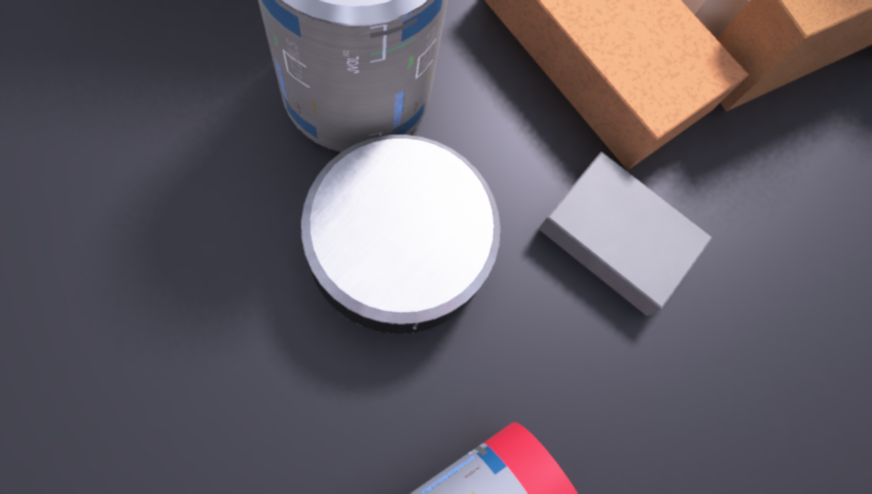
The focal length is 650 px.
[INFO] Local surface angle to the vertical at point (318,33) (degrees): 0
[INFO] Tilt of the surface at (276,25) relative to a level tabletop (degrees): 90
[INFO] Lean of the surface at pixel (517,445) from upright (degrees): 38
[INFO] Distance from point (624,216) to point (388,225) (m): 0.113
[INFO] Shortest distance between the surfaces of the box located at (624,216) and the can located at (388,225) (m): 0.026
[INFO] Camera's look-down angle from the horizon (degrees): 72
